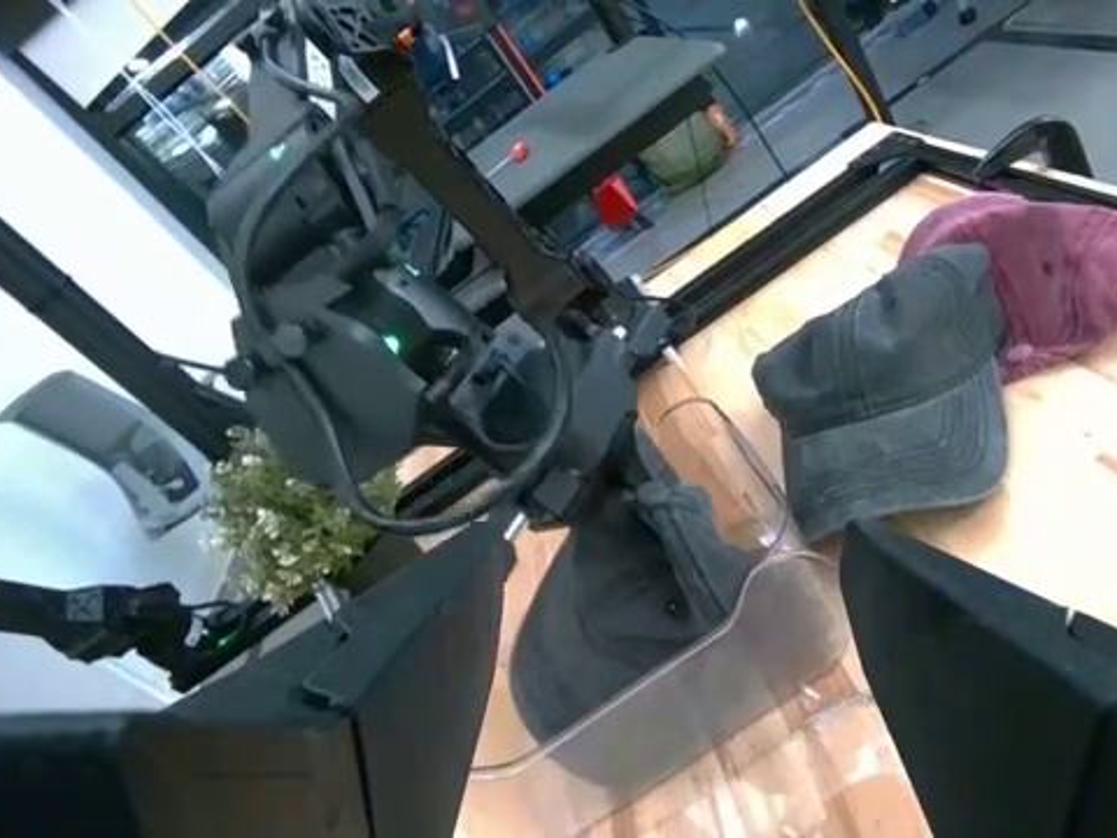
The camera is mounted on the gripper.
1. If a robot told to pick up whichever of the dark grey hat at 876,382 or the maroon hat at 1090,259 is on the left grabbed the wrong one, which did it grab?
the maroon hat
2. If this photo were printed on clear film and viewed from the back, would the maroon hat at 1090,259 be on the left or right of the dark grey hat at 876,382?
left
